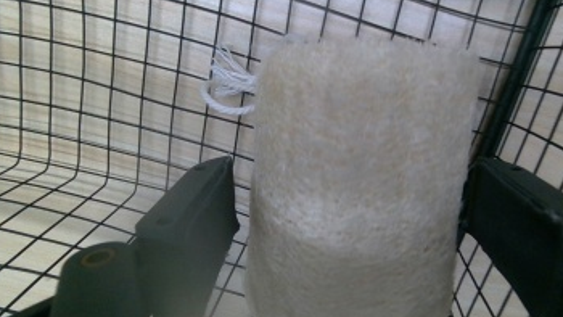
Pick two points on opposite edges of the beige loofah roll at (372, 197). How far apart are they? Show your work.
Actual size ≈ 4.4 cm
Endpoints: (251, 190), (458, 203)
Size in the image = √((458 - 251)² + (203 - 190)²) = 207 px
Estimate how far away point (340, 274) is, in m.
0.071
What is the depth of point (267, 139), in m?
0.072
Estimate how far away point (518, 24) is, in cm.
12.0
